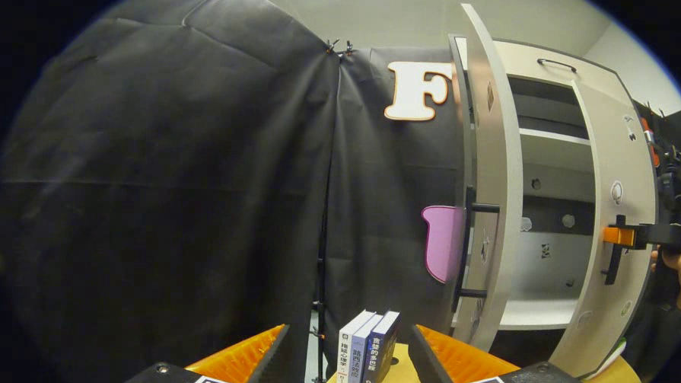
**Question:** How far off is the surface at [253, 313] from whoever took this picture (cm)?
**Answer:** 54.9 centimeters.

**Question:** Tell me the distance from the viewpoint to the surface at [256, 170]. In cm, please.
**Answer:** 57.0 centimeters.

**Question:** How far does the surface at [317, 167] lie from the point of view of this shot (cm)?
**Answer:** 77.8 centimeters.

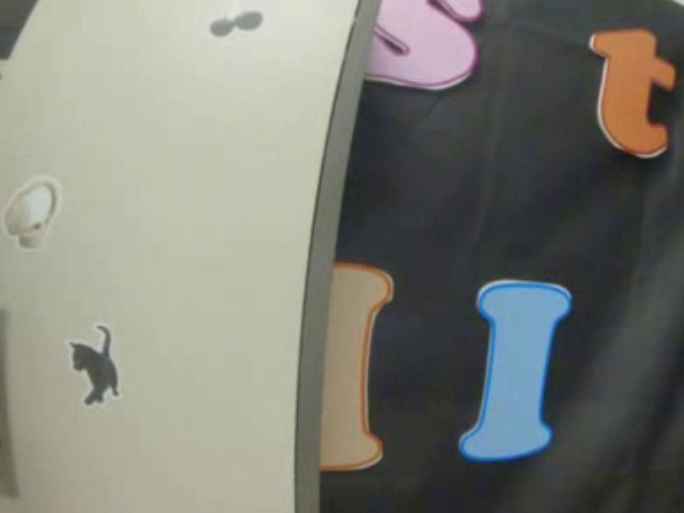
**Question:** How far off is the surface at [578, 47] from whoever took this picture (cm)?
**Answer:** 83.8 centimeters.

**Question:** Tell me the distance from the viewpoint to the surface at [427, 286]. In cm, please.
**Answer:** 77.5 centimeters.

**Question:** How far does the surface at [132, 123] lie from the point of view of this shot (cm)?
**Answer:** 35.9 centimeters.

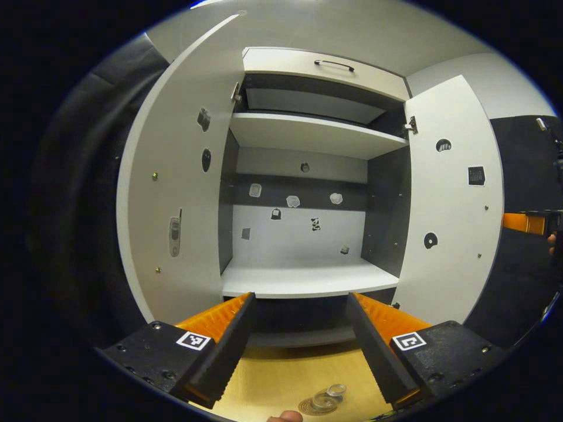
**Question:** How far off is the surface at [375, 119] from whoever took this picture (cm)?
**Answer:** 55.2 centimeters.

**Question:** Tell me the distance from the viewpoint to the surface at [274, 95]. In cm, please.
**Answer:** 48.7 centimeters.

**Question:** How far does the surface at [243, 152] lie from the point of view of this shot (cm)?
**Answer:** 62.0 centimeters.

